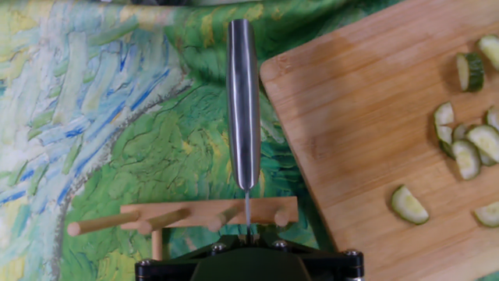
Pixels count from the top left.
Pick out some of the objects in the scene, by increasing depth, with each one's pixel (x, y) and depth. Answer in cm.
1. wooden peg rack: [72, 229], 23.5 cm
2. cucumber slice: [485, 159], 28.6 cm
3. cucumber slice: [467, 156], 28.6 cm
4. cucumber slice: [469, 65], 28.7 cm
5. cucumber slice: [403, 202], 29.2 cm
6. cucumber slice: [458, 133], 29.2 cm
7. cucumber slice: [444, 133], 29.3 cm
8. cucumber slice: [444, 115], 29.6 cm
9. wooden cutting board: [355, 104], 30.5 cm

